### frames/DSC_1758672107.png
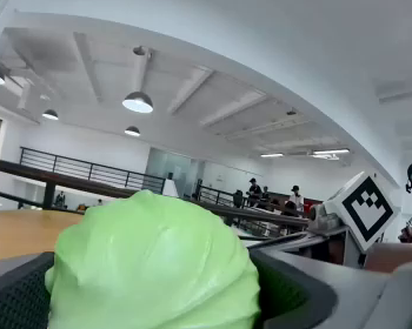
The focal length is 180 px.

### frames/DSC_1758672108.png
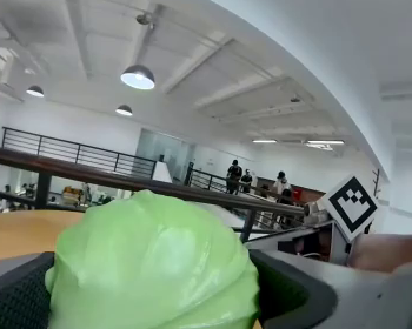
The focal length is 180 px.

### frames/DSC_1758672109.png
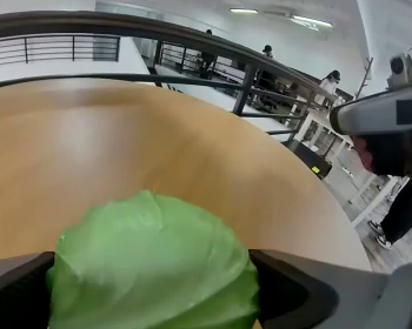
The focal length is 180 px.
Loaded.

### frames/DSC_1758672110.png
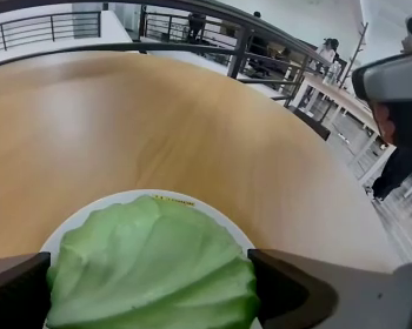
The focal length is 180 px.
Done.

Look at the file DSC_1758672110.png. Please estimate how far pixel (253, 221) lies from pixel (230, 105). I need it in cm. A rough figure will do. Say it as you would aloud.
twenty-three centimetres

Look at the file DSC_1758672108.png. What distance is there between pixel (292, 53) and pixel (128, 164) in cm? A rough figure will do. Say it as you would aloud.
six hundred thirty-five centimetres

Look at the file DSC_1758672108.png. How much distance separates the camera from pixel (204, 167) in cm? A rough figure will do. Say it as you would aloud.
seven hundred sixty-three centimetres

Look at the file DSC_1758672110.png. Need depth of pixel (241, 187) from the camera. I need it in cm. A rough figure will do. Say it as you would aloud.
eighteen centimetres

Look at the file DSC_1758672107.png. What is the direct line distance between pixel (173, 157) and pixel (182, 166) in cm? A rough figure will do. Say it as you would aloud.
fifty-two centimetres

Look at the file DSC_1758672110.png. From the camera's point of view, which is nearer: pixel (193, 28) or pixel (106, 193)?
pixel (106, 193)

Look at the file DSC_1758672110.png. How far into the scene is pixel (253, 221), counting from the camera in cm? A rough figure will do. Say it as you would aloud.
fifteen centimetres

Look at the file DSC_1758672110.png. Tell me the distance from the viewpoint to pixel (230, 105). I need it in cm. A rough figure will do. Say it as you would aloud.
thirty-two centimetres

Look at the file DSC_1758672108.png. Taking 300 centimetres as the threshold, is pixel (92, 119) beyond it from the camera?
yes

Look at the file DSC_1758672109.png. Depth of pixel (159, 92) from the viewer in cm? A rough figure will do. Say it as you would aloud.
fifty-one centimetres

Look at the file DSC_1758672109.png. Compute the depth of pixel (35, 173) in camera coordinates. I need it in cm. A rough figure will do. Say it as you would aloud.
fourteen centimetres

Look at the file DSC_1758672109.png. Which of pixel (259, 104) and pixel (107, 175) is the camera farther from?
pixel (259, 104)

